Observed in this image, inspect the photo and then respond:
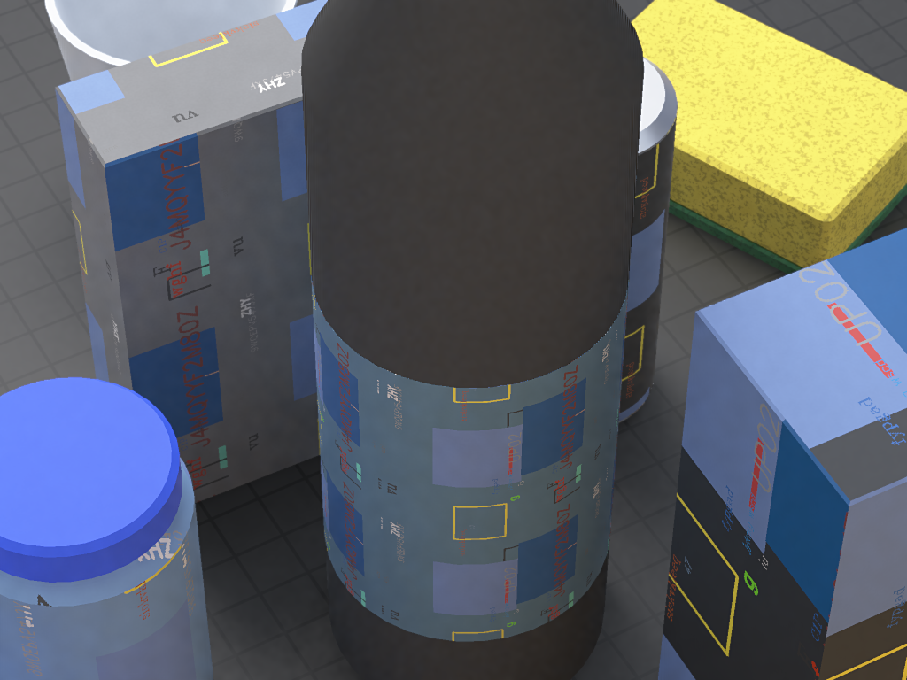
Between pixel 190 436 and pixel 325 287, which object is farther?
pixel 190 436

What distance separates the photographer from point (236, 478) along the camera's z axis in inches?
35.74

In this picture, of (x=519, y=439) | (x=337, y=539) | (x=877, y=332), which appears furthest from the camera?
(x=337, y=539)

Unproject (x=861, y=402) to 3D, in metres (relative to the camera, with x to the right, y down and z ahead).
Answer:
(0.102, 0.016, 0.693)

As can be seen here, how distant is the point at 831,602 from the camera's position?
0.701 meters

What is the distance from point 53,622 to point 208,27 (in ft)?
1.041

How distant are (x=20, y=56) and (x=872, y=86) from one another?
322 mm

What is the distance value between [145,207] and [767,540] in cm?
20.9

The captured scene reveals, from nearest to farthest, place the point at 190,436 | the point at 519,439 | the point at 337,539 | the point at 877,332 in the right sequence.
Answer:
the point at 877,332
the point at 519,439
the point at 337,539
the point at 190,436

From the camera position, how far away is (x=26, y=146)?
3.344 feet

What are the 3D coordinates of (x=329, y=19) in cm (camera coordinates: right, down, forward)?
(-3.1, -8.1, 69.6)

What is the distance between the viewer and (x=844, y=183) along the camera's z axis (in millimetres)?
957

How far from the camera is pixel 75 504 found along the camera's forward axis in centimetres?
73.8

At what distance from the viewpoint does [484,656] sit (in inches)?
32.59

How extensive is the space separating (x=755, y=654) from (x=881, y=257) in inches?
4.60

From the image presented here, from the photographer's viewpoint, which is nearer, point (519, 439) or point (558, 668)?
point (519, 439)

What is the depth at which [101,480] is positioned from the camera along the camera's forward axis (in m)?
0.744

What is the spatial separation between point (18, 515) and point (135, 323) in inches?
4.39

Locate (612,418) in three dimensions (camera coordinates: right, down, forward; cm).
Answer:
(4.5, 2.2, 78.8)

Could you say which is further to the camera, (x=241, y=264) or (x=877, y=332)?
(x=241, y=264)

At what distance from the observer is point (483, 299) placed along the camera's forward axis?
710 mm

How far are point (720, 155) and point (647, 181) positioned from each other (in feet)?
0.420

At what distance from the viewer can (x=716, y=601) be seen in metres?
0.772
